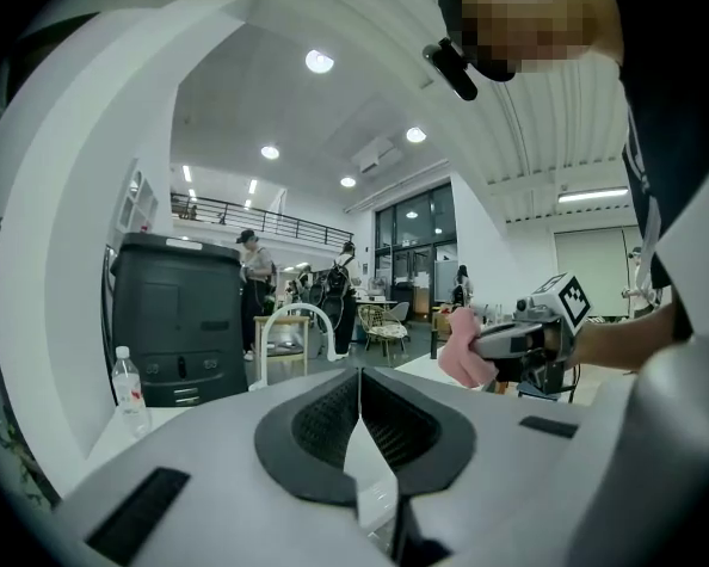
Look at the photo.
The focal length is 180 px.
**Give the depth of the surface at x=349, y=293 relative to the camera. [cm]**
approximately 252 centimetres

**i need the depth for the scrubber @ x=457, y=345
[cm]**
approximately 20 centimetres

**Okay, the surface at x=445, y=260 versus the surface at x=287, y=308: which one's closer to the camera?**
the surface at x=287, y=308

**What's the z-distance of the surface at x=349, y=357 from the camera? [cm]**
approximately 248 centimetres

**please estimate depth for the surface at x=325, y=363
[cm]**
approximately 224 centimetres

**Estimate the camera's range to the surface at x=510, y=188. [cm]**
approximately 191 centimetres

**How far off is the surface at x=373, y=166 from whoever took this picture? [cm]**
approximately 491 centimetres

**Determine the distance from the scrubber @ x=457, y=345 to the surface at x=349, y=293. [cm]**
approximately 232 centimetres

